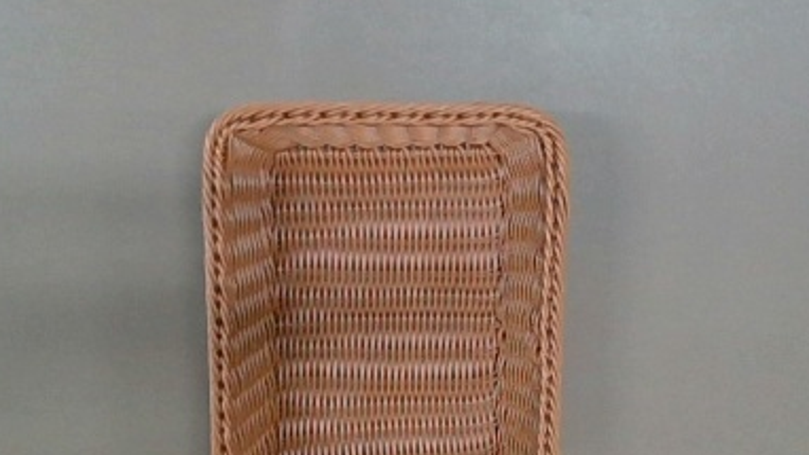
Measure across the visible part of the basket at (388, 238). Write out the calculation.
Physical span ≈ 24.1 cm
Edge pixels: (210, 339), (560, 339)
Apparent span = 560 - 210 = 350 px
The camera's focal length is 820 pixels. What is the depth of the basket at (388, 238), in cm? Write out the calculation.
Depth = focal length × physical span / apparent span = 820 × 24.1 / 350 = 56.5 cm
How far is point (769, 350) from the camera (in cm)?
64.0
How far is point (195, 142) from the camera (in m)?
0.60
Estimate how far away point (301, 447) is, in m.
0.63
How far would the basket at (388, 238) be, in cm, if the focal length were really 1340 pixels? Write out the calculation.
Depth = focal length × physical span / apparent span = 1340 × 24.1 / 350 = 92.3 cm
